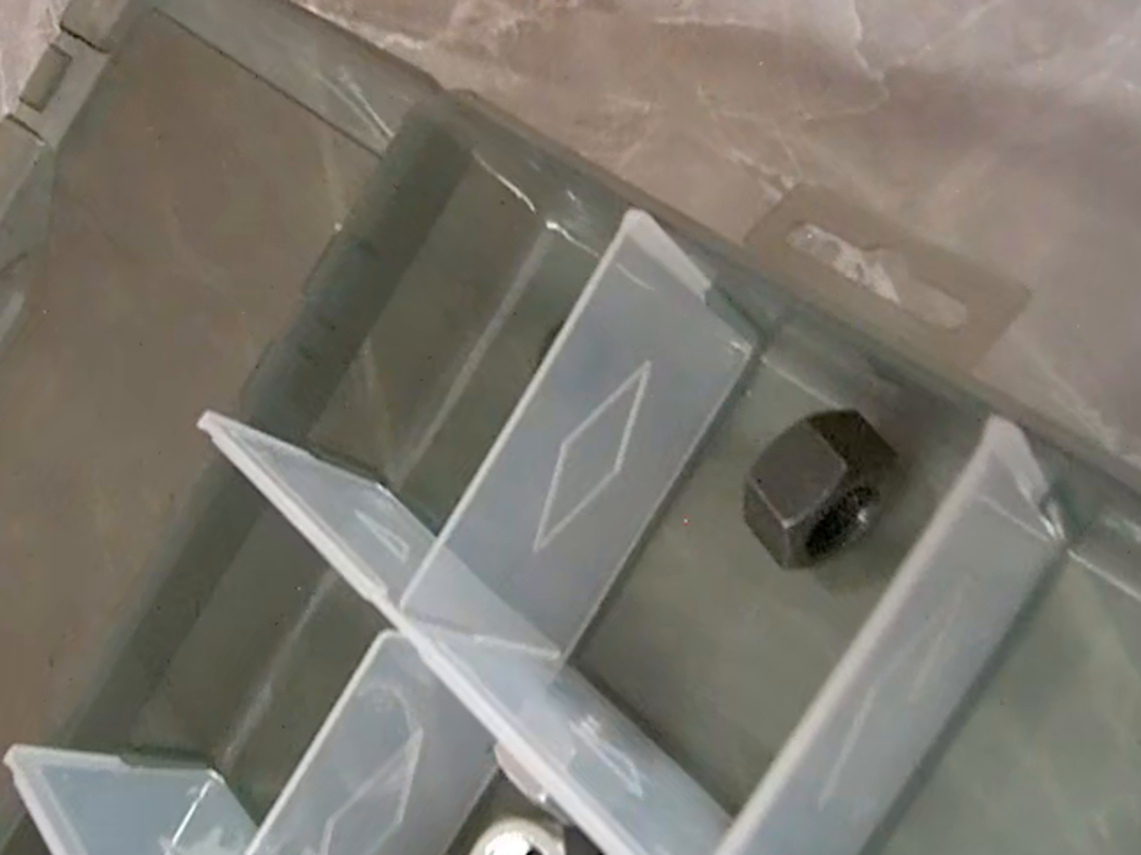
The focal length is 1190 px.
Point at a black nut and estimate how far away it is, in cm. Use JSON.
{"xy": [815, 492], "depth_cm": 19.2}
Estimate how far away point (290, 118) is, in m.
0.324
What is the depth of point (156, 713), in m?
0.255
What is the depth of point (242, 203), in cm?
32.7
